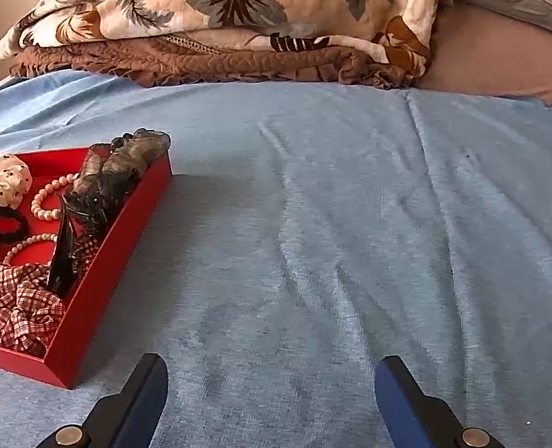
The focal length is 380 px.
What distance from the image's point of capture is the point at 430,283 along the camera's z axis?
0.253 meters

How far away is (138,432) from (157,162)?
0.899 ft

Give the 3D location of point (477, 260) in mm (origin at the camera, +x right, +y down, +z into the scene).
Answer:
(158, 26, 267)

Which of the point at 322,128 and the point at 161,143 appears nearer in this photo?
the point at 161,143

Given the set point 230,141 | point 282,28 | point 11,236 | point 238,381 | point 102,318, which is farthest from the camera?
point 282,28

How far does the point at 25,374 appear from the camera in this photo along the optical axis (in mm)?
190

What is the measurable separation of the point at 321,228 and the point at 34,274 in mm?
222

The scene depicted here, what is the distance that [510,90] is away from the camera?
0.526 meters

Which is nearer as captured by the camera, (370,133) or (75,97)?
(370,133)

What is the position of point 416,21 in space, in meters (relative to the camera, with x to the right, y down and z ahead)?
(0.200, -0.296, 0.463)

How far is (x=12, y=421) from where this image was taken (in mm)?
169

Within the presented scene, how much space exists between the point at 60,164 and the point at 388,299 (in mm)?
357

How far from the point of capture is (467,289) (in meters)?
0.246

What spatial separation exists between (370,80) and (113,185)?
16.82 inches

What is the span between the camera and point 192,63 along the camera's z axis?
0.551 meters

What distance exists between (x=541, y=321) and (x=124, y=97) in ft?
2.021

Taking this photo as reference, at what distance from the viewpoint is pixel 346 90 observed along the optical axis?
51.8 cm

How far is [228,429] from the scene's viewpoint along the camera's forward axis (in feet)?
0.584

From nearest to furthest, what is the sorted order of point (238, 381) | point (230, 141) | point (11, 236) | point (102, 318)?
1. point (238, 381)
2. point (102, 318)
3. point (11, 236)
4. point (230, 141)

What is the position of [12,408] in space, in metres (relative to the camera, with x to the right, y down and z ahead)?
(-0.168, 0.113, 0.176)

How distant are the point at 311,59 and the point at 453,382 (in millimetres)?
485

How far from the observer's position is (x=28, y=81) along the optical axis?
1.883 ft

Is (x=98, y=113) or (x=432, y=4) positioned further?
(x=98, y=113)
